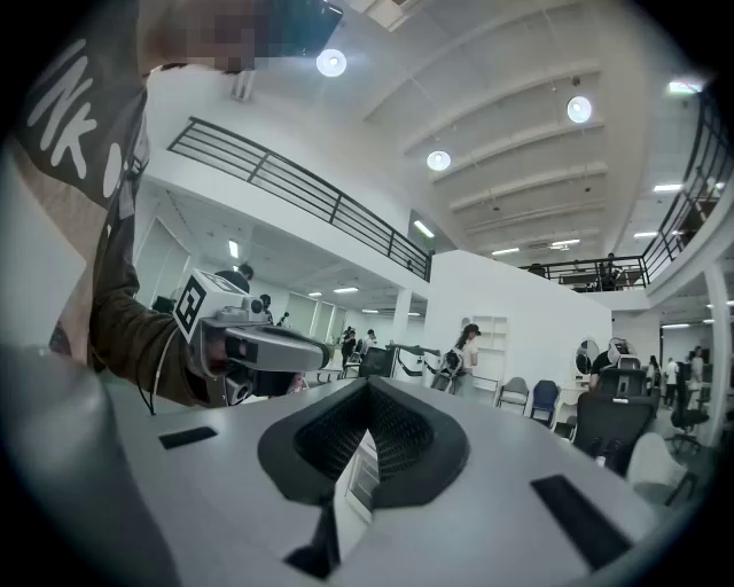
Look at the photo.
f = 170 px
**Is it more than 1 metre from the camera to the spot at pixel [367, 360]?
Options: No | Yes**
Yes

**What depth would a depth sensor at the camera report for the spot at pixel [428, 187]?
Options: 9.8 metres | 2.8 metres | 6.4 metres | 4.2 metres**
4.2 metres

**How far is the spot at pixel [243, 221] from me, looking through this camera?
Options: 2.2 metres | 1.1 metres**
2.2 metres

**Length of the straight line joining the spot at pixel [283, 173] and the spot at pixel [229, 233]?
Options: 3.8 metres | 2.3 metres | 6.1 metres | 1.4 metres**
1.4 metres

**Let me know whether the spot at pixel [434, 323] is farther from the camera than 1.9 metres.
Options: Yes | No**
Yes

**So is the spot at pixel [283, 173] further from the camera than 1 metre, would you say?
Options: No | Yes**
Yes

